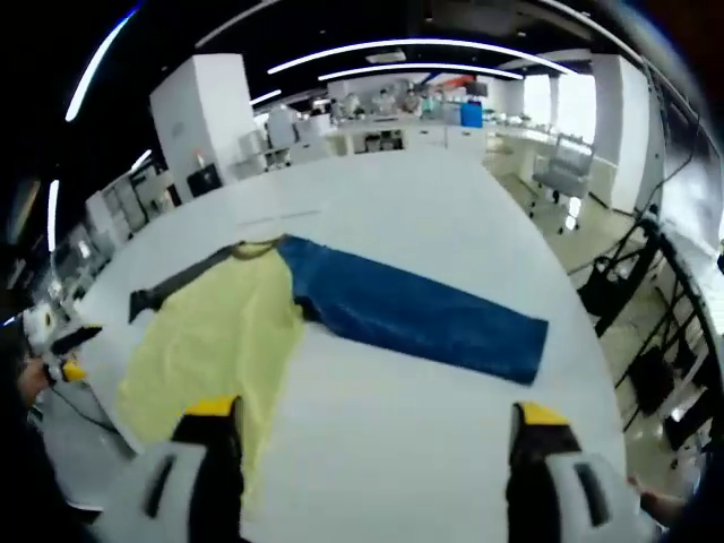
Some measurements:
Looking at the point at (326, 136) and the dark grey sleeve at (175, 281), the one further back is the point at (326, 136).
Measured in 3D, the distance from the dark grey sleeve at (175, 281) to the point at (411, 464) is 58.6 cm.
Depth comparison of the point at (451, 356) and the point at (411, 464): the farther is the point at (451, 356).
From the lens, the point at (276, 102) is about 448.3 cm away.
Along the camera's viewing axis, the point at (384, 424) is 18.8 cm out.
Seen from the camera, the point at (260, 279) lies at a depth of 35.8 cm.
